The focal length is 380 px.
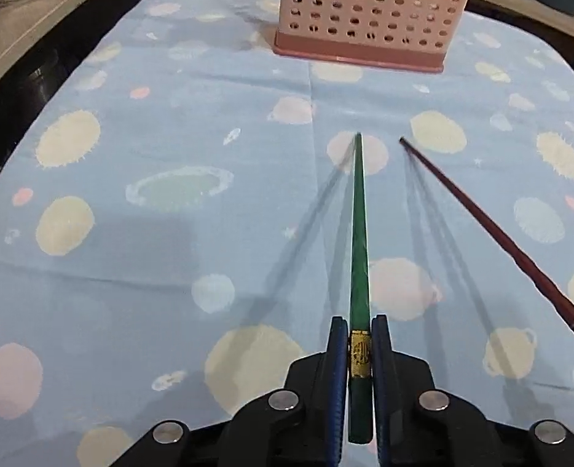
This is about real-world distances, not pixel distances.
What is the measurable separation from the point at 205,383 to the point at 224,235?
8.9 cm

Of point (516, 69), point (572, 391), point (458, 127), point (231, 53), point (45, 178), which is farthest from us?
point (516, 69)

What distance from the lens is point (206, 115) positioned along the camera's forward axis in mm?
291

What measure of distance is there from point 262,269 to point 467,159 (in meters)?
0.191

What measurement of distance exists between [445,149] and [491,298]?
13.4 centimetres

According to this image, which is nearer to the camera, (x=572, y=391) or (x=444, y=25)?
(x=572, y=391)

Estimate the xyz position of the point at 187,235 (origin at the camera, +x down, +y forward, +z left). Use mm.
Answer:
(2, 228, 61)

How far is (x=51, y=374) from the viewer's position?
17.2 cm

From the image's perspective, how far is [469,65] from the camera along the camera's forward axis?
0.377m

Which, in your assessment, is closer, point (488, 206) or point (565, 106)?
point (488, 206)

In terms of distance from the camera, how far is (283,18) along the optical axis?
325mm

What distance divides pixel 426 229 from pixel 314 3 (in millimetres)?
237

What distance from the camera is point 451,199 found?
0.254 meters

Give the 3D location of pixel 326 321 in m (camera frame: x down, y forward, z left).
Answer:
(0.048, 0.201, -0.020)

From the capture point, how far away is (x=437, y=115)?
0.309m

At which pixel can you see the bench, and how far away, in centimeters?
(112, 211), 23.5 centimeters

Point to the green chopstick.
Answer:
(359, 248)

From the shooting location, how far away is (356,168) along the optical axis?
0.253 metres

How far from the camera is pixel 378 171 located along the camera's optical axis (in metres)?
0.264
